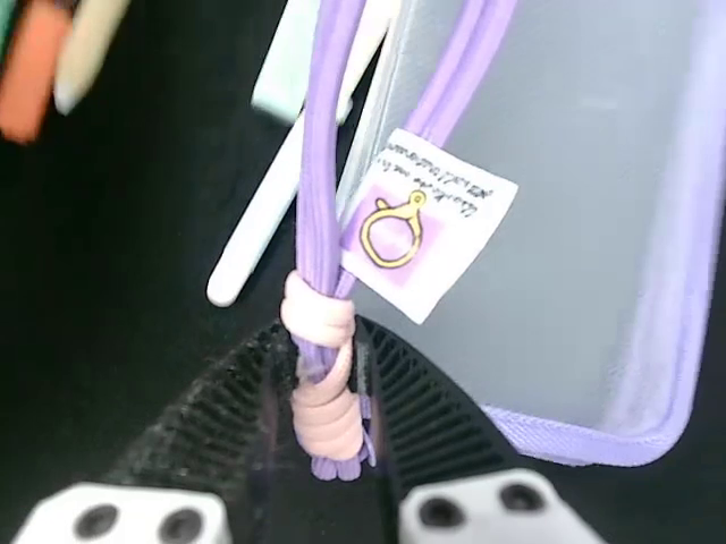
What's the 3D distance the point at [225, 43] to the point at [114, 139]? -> 5.2 centimetres
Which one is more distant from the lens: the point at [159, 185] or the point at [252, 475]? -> the point at [159, 185]
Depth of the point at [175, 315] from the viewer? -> 19.2 centimetres
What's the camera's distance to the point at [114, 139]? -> 18.3 centimetres
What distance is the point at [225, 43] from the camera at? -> 18.2 centimetres
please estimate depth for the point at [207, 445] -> 9.0 centimetres
